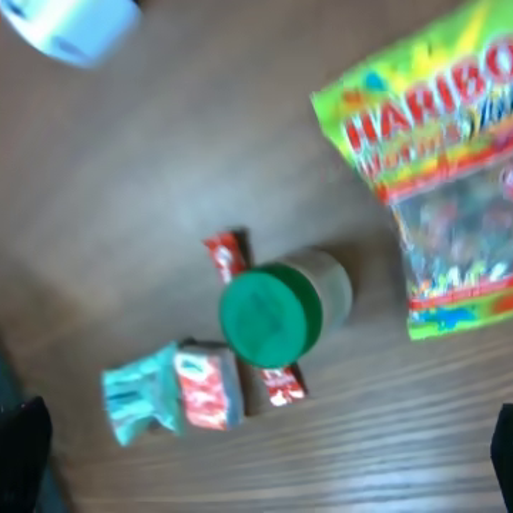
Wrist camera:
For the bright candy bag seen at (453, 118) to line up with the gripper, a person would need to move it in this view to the left.
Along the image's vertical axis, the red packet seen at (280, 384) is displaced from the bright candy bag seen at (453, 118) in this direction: down.
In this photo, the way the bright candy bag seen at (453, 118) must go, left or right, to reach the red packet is left.
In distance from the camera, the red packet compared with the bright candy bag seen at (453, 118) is farther.
